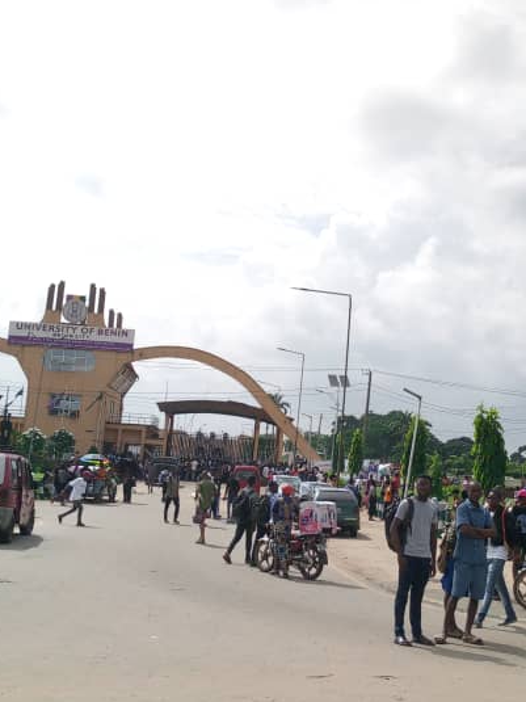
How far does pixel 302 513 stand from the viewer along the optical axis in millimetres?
30674

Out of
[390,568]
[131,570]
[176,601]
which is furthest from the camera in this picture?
[390,568]

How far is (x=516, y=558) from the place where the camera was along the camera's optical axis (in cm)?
1659

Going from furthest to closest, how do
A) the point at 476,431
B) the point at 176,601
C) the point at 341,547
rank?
the point at 476,431
the point at 341,547
the point at 176,601

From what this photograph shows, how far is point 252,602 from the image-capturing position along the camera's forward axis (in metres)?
15.9

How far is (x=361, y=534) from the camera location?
39391 millimetres

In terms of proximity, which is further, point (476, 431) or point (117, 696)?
point (476, 431)

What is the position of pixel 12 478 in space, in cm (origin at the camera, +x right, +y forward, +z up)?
(-534, 2429, -271)

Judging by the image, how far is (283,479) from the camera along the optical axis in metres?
45.2

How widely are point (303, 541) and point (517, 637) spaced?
774 cm

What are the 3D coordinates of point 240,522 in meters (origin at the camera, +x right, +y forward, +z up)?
(-0.44, 23.18, -3.57)

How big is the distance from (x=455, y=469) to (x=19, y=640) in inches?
2604

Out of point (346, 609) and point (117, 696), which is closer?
point (117, 696)

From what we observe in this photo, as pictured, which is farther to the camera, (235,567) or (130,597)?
(235,567)

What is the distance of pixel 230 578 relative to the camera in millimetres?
19533

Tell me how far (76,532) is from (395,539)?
17.6 meters

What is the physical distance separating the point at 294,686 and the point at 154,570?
11008mm

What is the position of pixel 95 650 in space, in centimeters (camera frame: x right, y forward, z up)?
(-160, 1092, -287)

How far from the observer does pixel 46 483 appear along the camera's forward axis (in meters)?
45.7

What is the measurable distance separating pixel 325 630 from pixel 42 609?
3.51m

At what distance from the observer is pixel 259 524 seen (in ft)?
75.1

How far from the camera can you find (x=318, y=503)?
34.6m

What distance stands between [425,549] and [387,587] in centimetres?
868
